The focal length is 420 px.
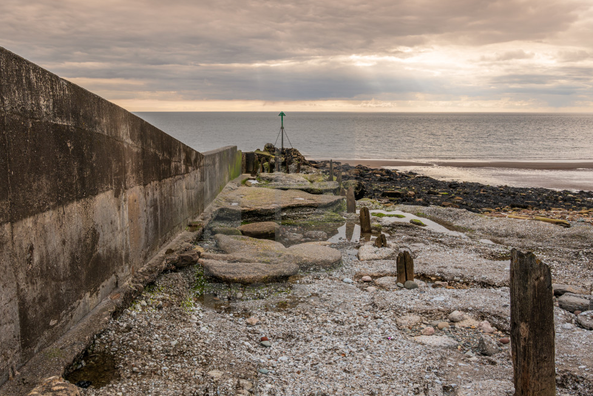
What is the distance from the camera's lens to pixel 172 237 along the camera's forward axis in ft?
21.5

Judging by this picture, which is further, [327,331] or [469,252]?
[469,252]

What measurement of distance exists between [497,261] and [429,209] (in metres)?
5.59

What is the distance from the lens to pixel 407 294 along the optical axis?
5733 millimetres

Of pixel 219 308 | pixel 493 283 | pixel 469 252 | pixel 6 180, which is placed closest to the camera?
pixel 6 180

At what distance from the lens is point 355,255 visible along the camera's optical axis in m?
7.66

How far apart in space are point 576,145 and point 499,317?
58.9 m

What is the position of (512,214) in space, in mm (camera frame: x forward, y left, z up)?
(13973, -6978, -514)

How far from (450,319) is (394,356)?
116 centimetres

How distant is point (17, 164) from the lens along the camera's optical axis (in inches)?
105

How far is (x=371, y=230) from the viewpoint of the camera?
9.72 m

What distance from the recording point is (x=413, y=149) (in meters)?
50.2

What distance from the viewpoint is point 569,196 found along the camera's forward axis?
1861cm

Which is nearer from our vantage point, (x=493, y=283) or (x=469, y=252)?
(x=493, y=283)

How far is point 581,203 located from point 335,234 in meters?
13.0

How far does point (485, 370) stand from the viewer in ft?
12.6

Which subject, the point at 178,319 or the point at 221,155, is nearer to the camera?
the point at 178,319

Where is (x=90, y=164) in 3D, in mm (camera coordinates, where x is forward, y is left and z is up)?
(3704, 1843, 296)

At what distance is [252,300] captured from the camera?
5409 mm

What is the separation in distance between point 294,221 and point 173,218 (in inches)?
155

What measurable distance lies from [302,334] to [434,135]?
7964 centimetres

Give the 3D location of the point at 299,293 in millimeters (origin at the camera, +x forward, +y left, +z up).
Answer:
(5690, -37, -1269)

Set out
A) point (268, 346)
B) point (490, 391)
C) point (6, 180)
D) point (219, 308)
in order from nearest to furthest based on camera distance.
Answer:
point (6, 180) < point (490, 391) < point (268, 346) < point (219, 308)
